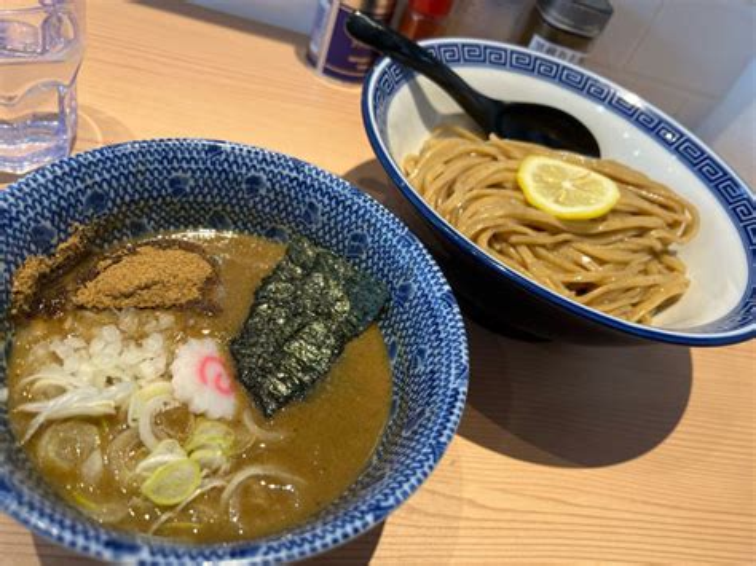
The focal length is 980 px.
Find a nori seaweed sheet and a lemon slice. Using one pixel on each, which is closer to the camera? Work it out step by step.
Nori seaweed sheet: at (302, 324), depth ≈ 41.0 cm
Lemon slice: at (565, 188), depth ≈ 48.5 cm
Comparison: 41.0 < 48.5
Closer: nori seaweed sheet
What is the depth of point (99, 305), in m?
0.395
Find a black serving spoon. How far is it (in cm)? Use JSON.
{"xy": [474, 101], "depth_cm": 51.1}
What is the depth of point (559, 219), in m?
0.477
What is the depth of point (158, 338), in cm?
39.3
